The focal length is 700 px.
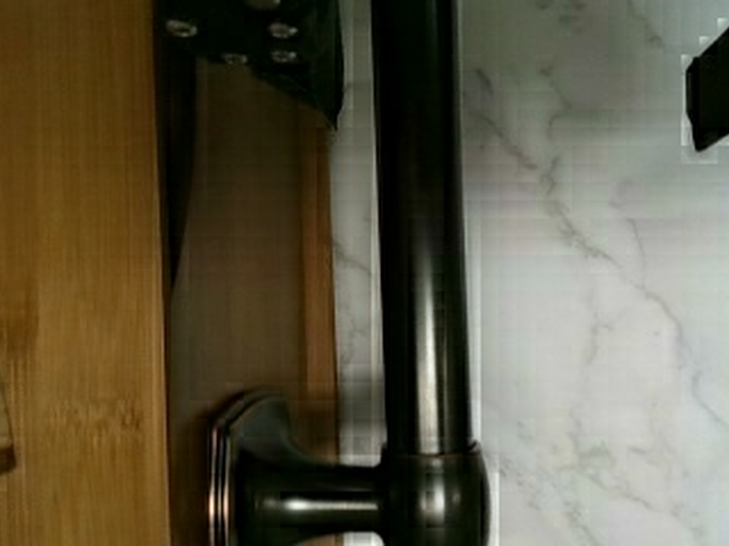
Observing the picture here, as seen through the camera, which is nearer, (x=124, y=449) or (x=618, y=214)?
(x=124, y=449)

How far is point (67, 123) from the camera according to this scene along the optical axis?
0.138 meters

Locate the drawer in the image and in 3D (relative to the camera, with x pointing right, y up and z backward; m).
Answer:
(242, 262), at (-0.032, 0.003, -0.186)

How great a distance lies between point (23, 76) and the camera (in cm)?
14.0

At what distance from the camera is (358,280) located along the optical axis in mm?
255

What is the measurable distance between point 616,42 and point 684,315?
0.308 feet

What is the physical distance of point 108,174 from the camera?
0.137 m

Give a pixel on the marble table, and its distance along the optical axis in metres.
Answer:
(632, 342), 0.235 metres

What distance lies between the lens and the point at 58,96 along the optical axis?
13.8 centimetres

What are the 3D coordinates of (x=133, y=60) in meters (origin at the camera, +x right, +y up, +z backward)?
(-0.044, 0.041, -0.135)

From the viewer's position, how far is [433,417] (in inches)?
6.59

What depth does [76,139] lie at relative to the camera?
0.451ft

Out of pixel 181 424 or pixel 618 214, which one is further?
pixel 618 214

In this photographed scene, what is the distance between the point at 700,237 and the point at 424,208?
11.4 cm

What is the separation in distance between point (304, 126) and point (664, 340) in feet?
0.462

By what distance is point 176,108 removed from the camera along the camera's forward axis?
146 mm

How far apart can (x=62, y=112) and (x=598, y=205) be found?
0.170 meters

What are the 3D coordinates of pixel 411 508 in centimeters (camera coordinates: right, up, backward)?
(1.1, -5.6, -16.6)

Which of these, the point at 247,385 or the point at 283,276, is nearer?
the point at 247,385
